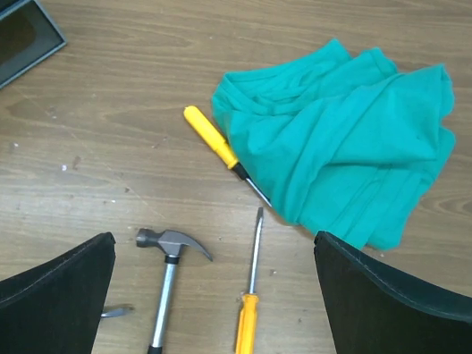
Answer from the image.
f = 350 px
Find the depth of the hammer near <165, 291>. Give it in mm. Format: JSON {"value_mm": 357}
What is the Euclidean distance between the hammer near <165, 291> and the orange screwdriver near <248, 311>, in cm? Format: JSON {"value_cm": 8.7}
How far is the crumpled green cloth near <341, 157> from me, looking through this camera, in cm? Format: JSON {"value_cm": 32.4}
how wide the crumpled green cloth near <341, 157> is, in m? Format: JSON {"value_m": 0.263}
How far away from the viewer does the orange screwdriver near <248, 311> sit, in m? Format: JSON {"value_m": 0.359}
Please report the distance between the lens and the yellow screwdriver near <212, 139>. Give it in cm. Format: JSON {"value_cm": 37.2}
